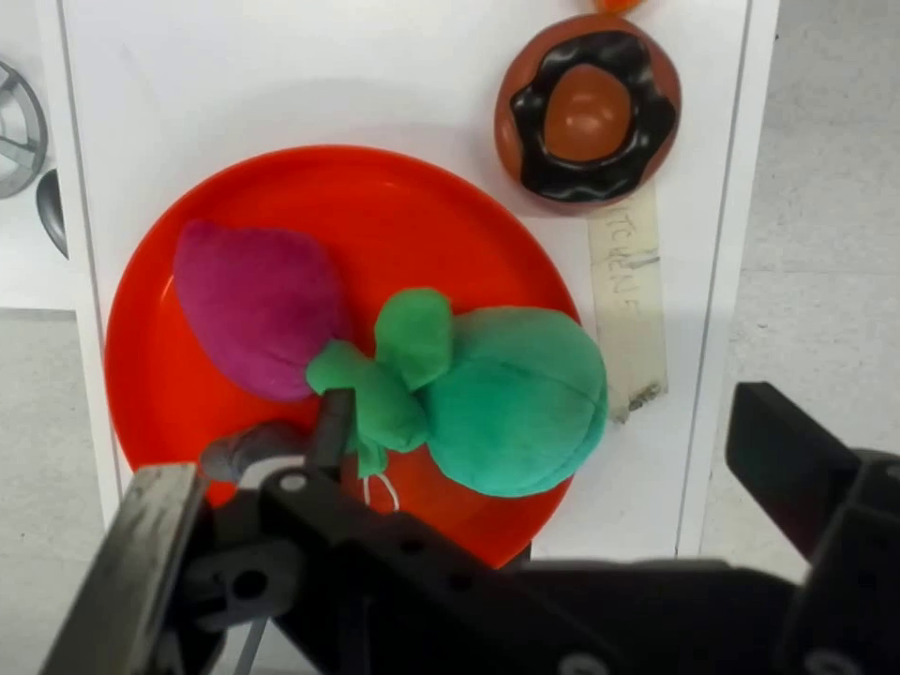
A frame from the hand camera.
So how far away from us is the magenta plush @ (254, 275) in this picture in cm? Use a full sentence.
From where the picture was taken, the magenta plush @ (254, 275) is about 23.0 centimetres away.
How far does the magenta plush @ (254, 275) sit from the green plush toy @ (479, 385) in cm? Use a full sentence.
A straight line from the green plush toy @ (479, 385) to the magenta plush @ (254, 275) would be 8.4 centimetres long.
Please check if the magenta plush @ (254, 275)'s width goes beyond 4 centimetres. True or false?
true
